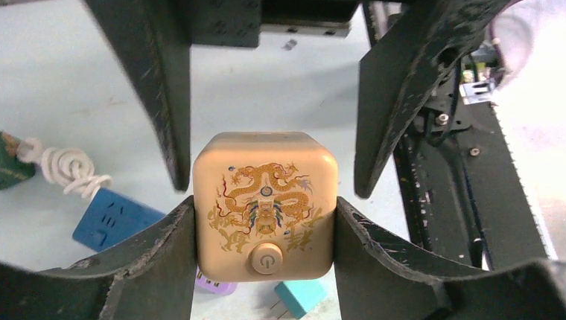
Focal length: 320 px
> Say how far the spot at pixel (151, 216) is from the cube located at (264, 206).
9.1 in
> Say how far the spot at pixel (310, 319) is from the spot at pixel (132, 30).
13.1 in
> Say how far the spot at pixel (262, 311) is from the spot at pixel (124, 48).
12.6 in
